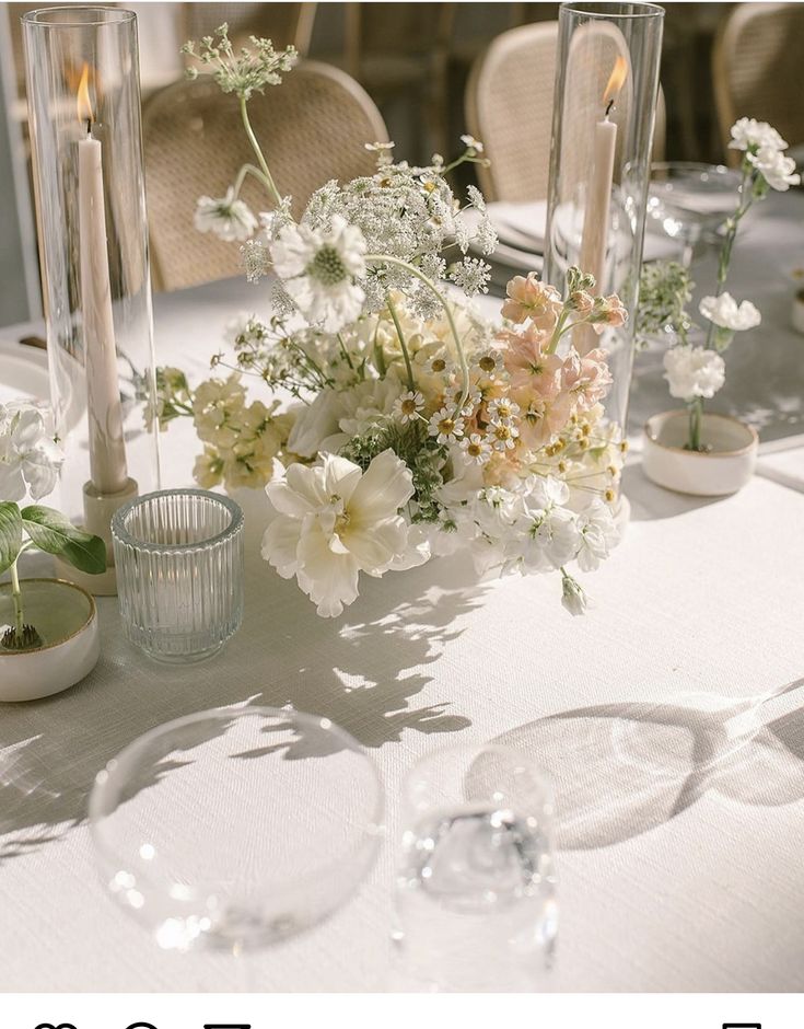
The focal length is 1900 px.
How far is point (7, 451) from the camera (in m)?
0.97
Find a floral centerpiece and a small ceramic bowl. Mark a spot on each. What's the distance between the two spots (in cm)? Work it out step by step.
Floral centerpiece: pixel (399, 381), depth ~ 104.1 cm
Small ceramic bowl: pixel (699, 465), depth ~ 119.7 cm
Gap across the image ~ 19.3 cm
Depth gap = 119.7 - 104.1 = 15.6 cm
Straight-line distance = sqrt(gap across the image**2 + depth gap**2) = sqrt(19.3**2 + 15.6**2) = 24.8 cm
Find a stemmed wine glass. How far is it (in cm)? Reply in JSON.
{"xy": [236, 825], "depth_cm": 87.4}
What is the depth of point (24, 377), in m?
1.30
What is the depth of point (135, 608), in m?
1.00
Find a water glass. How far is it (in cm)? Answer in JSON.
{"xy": [477, 871], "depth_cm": 80.1}
